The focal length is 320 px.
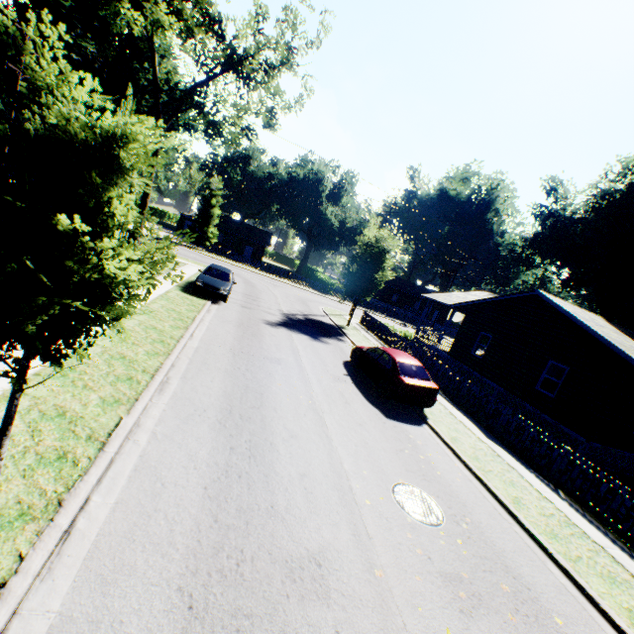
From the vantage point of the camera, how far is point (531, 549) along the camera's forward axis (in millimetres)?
6727

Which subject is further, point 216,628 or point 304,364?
point 304,364

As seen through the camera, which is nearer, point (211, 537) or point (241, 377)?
point (211, 537)

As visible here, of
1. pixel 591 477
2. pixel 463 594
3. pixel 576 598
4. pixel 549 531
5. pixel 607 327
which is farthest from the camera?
pixel 607 327

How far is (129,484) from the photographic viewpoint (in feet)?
15.5

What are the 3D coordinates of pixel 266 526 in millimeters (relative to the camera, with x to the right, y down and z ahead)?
(-769, 3219, 4871)

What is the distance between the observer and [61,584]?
3311 millimetres

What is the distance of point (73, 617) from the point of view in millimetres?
3102

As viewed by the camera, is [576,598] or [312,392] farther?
[312,392]

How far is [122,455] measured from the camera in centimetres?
519

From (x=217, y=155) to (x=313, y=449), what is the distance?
8070cm

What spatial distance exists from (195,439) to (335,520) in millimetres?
2999

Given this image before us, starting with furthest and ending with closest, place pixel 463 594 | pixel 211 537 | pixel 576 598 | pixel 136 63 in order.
pixel 136 63 → pixel 576 598 → pixel 463 594 → pixel 211 537

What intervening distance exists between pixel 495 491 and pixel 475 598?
3941 millimetres

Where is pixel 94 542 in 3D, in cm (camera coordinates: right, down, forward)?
(-267, 271, 381)

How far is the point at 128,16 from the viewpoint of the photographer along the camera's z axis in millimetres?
18062

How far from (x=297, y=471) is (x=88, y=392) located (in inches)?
172

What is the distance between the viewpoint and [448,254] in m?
72.6

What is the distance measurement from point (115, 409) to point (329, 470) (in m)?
4.42

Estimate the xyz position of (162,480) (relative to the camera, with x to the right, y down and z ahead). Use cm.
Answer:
(-243, 258, 499)

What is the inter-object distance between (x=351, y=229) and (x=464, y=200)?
2886 centimetres

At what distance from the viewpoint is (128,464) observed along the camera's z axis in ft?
16.6

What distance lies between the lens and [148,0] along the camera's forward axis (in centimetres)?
1980
